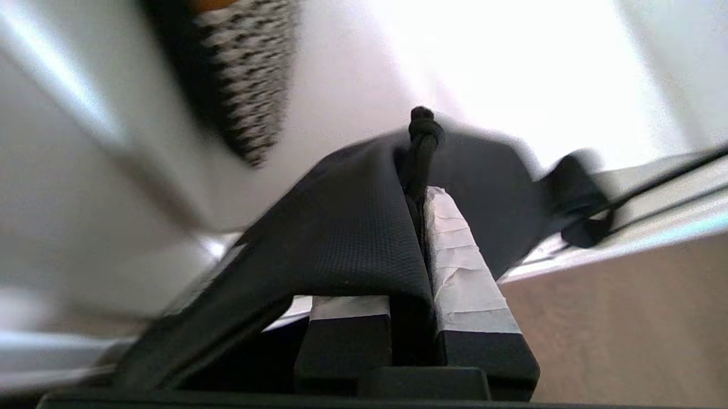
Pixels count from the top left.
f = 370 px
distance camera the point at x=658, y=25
598 mm
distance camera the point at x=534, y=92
587 mm
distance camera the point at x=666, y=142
619 mm
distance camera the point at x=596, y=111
611 mm
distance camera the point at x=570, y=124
599 mm
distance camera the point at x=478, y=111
578 mm
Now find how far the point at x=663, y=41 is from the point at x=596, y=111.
151 mm
